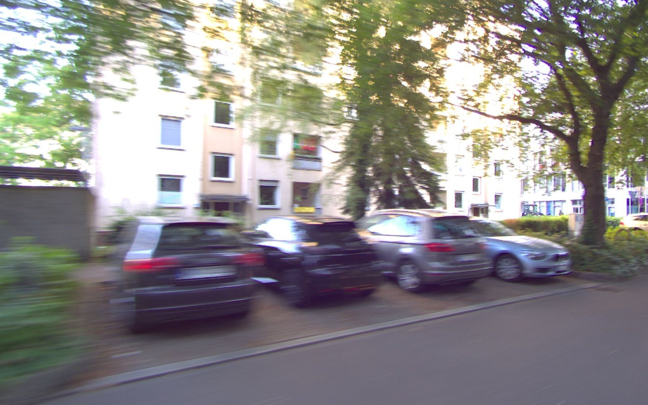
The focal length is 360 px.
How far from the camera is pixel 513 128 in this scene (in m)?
14.3

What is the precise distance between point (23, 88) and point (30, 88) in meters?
0.15

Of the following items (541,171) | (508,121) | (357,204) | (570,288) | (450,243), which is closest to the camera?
(450,243)

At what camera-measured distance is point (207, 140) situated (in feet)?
61.6

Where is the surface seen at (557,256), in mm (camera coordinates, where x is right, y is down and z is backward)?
(5259, 1165, -8113)

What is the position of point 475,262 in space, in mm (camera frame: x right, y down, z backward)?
(2956, 1116, -6993)

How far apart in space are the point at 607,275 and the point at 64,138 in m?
30.4

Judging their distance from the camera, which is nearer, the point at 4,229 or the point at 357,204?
the point at 4,229

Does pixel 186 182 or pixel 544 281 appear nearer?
pixel 544 281

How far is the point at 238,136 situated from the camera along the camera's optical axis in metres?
19.7

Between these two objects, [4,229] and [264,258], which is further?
[4,229]

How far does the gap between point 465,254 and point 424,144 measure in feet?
43.1

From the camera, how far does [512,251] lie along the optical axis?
319 inches

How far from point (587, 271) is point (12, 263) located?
11.0m

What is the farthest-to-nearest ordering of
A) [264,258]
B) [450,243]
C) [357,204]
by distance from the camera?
1. [357,204]
2. [450,243]
3. [264,258]

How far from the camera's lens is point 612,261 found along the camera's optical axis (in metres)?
8.98

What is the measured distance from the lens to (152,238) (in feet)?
13.5

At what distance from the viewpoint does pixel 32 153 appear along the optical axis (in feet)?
83.4

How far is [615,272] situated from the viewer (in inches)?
347

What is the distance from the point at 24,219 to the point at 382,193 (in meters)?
13.8

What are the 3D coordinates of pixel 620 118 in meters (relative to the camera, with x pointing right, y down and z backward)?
(13.71, -3.74, -16.74)

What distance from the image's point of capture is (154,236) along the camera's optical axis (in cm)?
407

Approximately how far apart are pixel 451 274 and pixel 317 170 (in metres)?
15.9
